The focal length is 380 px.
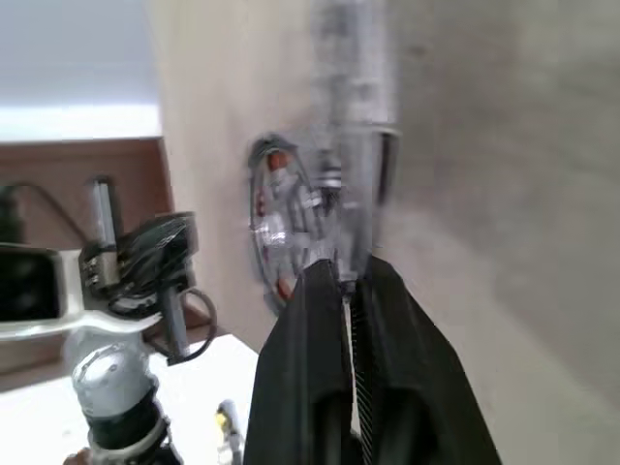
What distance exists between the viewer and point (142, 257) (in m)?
0.211

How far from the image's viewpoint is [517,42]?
88 millimetres

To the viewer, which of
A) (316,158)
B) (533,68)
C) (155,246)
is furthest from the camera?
(155,246)

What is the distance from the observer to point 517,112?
0.299 feet

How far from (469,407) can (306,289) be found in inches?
1.36

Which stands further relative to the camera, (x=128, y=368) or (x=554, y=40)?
(x=128, y=368)

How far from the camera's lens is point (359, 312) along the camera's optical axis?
7.7 centimetres

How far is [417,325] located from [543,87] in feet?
0.205

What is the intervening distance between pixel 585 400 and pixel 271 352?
0.075 meters

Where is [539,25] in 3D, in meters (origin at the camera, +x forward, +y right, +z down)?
(0.084, 0.052, -0.046)

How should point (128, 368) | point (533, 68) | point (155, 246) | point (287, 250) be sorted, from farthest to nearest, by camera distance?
point (128, 368)
point (155, 246)
point (287, 250)
point (533, 68)

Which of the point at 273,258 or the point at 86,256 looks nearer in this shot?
the point at 273,258

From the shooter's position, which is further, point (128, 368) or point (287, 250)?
point (128, 368)

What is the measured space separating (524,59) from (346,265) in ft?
0.208

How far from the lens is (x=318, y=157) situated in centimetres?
11.3

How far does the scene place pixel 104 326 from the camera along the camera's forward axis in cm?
22.6

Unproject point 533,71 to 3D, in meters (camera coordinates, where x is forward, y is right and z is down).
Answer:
(0.087, 0.053, -0.037)

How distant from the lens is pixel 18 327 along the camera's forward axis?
0.646 feet

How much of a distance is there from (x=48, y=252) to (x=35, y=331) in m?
0.044

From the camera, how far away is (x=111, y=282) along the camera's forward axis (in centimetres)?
22.0

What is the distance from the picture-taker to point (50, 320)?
0.207 meters

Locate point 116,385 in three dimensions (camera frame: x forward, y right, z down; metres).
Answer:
(0.284, -0.139, 0.112)
